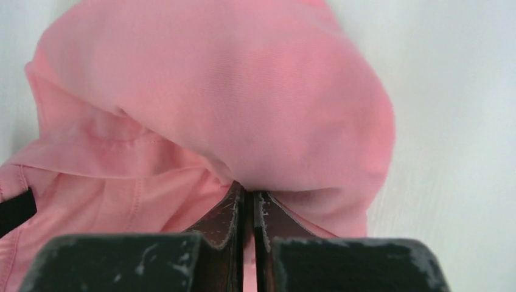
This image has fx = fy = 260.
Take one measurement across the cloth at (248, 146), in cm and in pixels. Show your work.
Actual size ≈ 20.5 cm
Edge pixels: (27, 146), (392, 146)
Apparent size = 392 - 27 = 365 px
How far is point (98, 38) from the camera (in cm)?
12.8
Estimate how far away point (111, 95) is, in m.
0.127
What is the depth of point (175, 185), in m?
0.154
